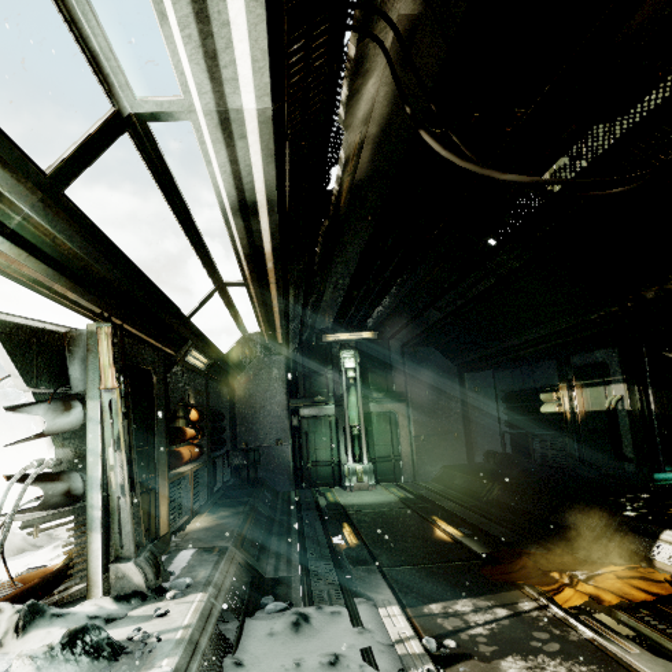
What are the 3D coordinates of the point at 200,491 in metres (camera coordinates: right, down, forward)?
(-2.63, 3.04, 8.18)

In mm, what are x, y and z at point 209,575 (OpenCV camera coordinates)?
(-1378, 2605, 4510)

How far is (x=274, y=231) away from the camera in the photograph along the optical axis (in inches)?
185

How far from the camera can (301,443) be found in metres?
12.9

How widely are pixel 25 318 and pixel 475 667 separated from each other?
4886 mm

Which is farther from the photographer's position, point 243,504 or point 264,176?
point 243,504

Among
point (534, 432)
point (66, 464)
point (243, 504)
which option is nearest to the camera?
point (66, 464)

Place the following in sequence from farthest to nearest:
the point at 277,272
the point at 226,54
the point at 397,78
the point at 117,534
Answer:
the point at 277,272
the point at 117,534
the point at 397,78
the point at 226,54

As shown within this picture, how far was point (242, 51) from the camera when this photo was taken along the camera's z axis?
246cm

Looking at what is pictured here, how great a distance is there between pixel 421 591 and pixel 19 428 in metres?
16.9

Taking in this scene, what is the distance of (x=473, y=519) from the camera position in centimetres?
817

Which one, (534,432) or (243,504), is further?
(534,432)

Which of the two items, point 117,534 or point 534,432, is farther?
point 534,432

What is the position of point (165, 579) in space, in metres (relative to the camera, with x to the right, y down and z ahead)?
(-1.77, 2.53, 4.28)

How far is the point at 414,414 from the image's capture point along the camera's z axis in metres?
13.4

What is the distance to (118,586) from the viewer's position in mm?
3892

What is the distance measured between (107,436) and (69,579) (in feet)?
4.81

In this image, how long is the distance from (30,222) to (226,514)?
20.5ft

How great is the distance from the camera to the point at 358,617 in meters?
4.29

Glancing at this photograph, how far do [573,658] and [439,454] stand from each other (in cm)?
982

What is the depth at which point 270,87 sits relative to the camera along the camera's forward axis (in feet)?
8.93

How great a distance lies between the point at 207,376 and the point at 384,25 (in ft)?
25.9

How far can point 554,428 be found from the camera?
10990mm
